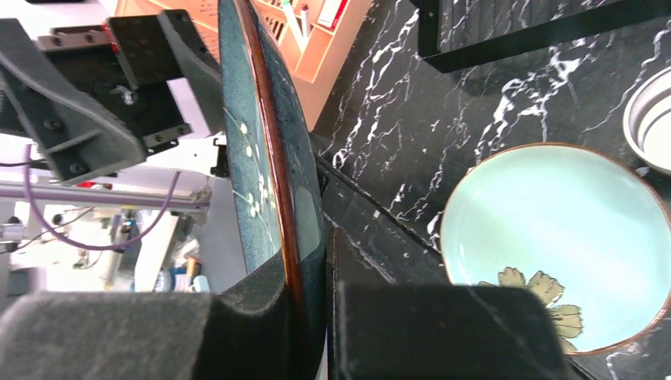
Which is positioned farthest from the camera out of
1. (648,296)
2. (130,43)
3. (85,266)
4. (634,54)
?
(85,266)

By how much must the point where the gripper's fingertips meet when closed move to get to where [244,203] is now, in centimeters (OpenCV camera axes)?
(-6.5, -0.9, 12.3)

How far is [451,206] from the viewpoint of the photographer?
0.390 metres

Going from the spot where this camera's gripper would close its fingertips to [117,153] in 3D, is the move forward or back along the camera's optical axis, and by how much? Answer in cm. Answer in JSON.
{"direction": "forward", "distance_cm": 4.7}

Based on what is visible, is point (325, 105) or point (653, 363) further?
point (325, 105)

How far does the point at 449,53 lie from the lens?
1.201 ft

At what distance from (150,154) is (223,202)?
584 millimetres

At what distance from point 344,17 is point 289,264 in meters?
0.533

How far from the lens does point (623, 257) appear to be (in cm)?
29.1

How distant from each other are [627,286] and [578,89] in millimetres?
189

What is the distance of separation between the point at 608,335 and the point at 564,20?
10.88 inches

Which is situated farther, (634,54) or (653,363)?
(634,54)

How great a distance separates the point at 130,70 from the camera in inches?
9.74

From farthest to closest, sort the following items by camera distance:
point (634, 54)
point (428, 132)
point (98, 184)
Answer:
point (98, 184) > point (428, 132) > point (634, 54)

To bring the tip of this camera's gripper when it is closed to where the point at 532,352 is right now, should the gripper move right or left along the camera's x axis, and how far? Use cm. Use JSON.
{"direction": "right", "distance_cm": 2.5}

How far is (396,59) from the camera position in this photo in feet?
1.636

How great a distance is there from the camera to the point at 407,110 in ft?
1.568

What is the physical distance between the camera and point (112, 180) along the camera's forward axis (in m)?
0.714

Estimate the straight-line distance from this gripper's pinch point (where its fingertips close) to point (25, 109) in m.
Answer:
0.193

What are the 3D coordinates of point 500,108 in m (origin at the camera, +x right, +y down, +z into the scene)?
(0.187, -0.096, 0.388)

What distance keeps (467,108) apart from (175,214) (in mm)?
764

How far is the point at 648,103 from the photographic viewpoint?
25.6 centimetres

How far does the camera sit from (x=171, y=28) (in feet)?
0.862

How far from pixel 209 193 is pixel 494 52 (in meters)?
0.737

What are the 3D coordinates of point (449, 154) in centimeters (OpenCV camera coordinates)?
(14.2, -4.8, 42.7)

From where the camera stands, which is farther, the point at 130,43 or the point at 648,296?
the point at 648,296

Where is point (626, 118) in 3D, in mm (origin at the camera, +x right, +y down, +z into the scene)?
(206, -53, 241)
